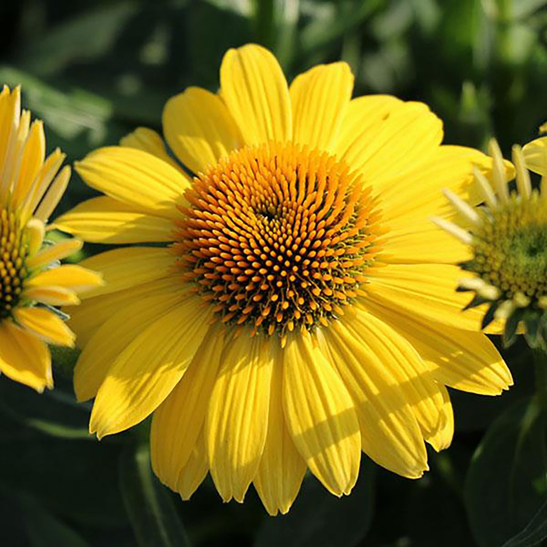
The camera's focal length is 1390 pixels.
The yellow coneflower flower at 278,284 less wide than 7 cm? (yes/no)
No.
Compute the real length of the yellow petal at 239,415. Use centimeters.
About 3.0 cm.
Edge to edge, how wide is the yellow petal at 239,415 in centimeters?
About 1.0 cm.
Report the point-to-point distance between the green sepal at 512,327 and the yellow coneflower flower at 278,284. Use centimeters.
About 4.8 cm.
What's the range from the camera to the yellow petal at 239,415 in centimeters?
About 24.3 cm.
